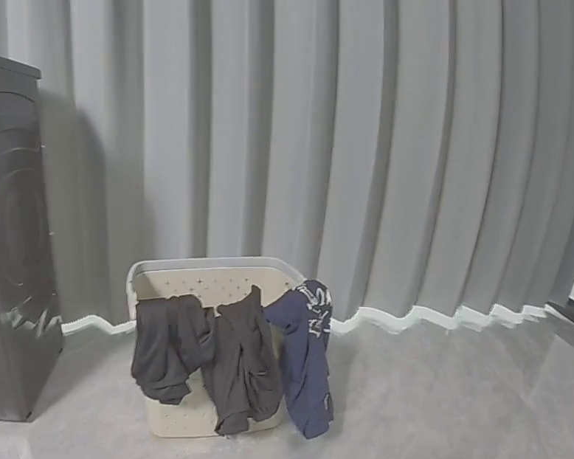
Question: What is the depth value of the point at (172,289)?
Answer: Its depth is about 89.9 centimetres.

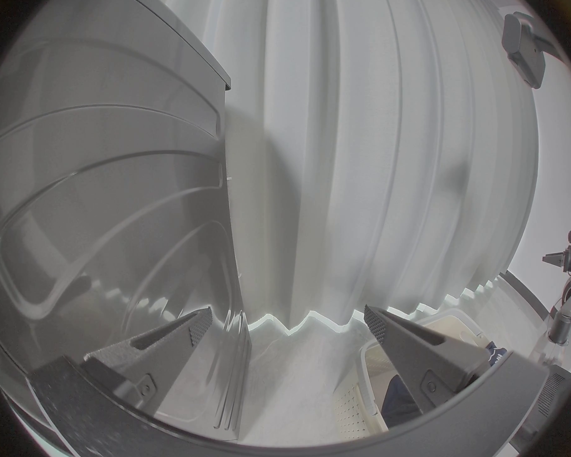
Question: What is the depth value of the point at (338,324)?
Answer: Its depth is about 64.7 centimetres.

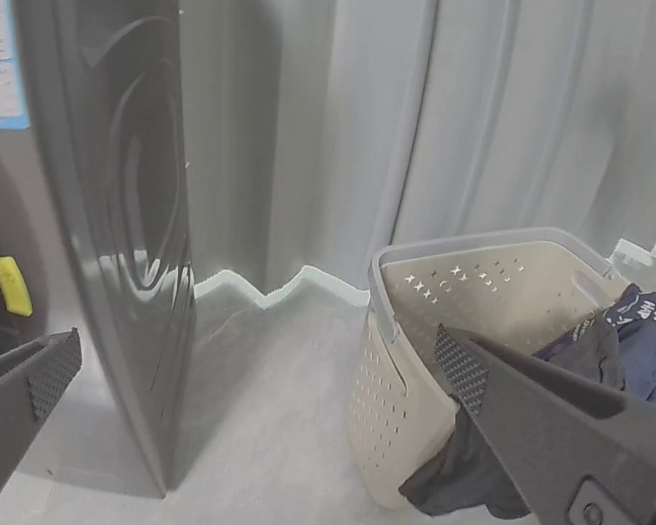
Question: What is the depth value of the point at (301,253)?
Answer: Its depth is about 93.9 centimetres.

